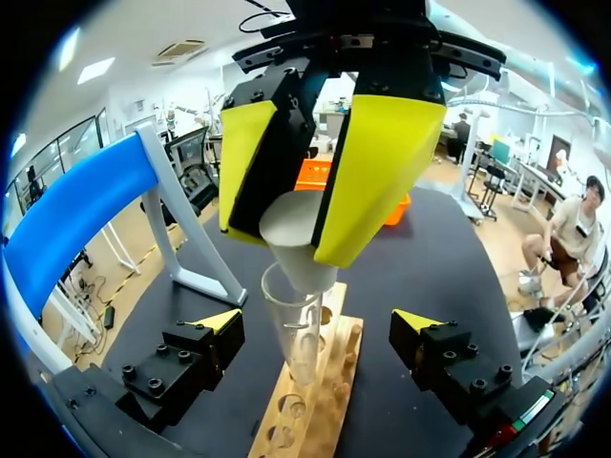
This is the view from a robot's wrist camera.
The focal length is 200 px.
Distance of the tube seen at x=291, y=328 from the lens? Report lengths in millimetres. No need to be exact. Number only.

98

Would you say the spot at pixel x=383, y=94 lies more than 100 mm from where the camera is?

No

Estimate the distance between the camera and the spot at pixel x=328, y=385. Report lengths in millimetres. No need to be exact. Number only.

182

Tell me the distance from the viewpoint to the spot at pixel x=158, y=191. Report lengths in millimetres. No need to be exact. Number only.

172

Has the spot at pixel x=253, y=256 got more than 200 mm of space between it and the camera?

Yes

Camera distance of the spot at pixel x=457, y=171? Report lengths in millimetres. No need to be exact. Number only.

3109

